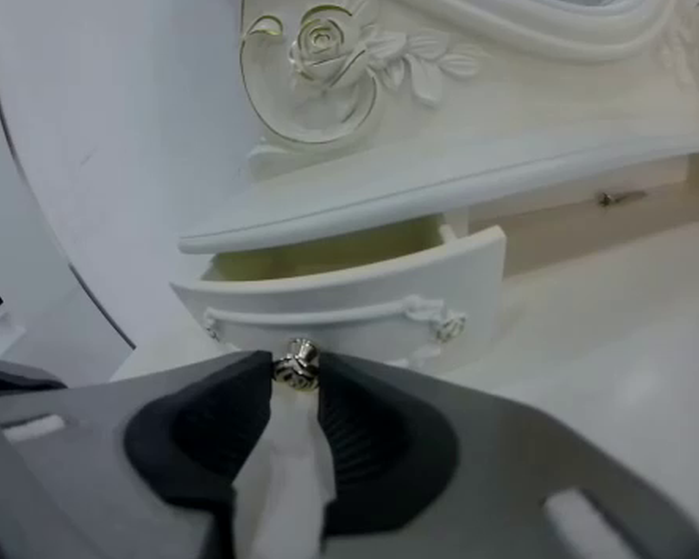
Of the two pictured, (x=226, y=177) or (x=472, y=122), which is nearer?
(x=472, y=122)

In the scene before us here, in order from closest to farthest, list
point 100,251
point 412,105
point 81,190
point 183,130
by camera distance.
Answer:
point 412,105 < point 183,130 < point 81,190 < point 100,251

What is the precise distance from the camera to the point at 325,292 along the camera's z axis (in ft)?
0.346

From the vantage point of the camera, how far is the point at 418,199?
0.313 ft

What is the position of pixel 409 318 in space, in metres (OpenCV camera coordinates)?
(0.027, 0.017, 0.109)

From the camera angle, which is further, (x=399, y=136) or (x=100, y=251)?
(x=100, y=251)

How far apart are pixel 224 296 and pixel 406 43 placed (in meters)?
0.230

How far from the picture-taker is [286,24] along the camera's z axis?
0.128 m

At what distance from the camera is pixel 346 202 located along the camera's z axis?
10.1 cm

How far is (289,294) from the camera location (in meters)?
0.107

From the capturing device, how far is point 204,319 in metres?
0.118

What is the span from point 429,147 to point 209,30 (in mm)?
272

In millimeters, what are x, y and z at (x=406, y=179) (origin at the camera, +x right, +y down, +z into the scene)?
(27, -44, 101)

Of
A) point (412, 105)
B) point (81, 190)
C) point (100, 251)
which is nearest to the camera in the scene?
point (412, 105)

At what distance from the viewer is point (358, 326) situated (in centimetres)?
11.3

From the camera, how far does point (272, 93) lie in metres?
0.168

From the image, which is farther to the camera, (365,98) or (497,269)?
(365,98)

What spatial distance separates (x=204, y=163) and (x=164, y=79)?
12.8 cm

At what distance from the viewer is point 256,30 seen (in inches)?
4.93

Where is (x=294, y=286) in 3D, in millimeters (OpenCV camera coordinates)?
(-24, 4, 105)

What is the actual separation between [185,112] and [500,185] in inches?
13.12

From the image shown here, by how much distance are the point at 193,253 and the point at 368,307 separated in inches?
4.52

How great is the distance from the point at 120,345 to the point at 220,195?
832 mm
